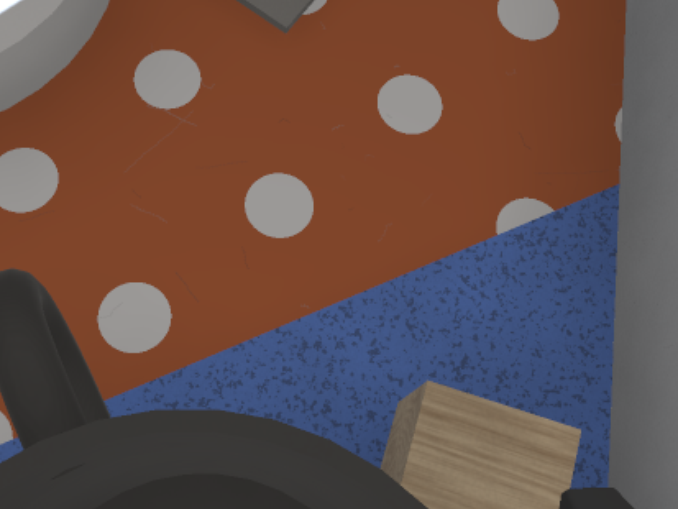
By my estimate, the block located at <486, 478> is 17.8 cm from the camera.
By my estimate, the point at <558, 312> is 22.5 cm from the camera.
By my estimate, the point at <214, 196> is 22.4 cm from the camera.
